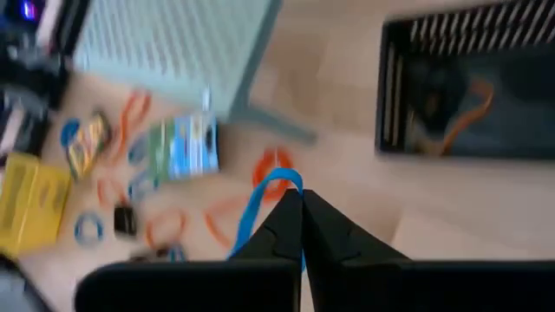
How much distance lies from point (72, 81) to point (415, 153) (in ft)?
2.038

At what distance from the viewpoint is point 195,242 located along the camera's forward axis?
1.138 feet

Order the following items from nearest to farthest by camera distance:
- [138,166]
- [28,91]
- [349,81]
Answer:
[349,81] → [138,166] → [28,91]

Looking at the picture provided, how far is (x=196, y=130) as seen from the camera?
33.4 centimetres

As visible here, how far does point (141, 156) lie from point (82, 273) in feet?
0.721

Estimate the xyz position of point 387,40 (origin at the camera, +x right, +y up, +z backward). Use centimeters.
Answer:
(8.7, 9.0, -22.1)

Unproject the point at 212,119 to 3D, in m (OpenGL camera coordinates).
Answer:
(-0.074, 0.041, -0.325)

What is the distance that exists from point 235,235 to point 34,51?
1.809 ft

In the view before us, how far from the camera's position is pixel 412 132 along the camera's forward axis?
24.8 cm

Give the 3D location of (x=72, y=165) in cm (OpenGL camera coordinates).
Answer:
(-35.7, -1.9, -48.9)

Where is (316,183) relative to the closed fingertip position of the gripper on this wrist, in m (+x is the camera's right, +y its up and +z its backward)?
(0.030, -0.011, -0.177)

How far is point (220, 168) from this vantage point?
1.131 ft

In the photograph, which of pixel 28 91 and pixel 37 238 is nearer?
pixel 37 238

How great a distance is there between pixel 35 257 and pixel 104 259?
212 mm

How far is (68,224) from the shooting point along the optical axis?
484 millimetres

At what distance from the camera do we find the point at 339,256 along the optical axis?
0.062 m

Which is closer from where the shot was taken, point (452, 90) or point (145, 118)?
point (452, 90)

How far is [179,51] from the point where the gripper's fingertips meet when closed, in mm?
158

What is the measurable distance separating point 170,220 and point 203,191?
0.067 m

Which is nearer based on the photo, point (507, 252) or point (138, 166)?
point (507, 252)

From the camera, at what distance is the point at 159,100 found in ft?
1.364

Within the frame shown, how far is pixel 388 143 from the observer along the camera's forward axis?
8.82 inches

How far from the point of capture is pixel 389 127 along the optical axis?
0.746ft

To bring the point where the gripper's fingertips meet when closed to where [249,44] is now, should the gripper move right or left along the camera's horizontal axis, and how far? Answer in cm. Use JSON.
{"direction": "left", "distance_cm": 2.7}

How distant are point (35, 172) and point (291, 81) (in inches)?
17.85

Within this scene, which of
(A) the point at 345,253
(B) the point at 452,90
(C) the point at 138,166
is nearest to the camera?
(A) the point at 345,253

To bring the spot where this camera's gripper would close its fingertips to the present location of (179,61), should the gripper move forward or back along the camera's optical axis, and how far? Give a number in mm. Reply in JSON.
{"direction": "forward", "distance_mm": 95}
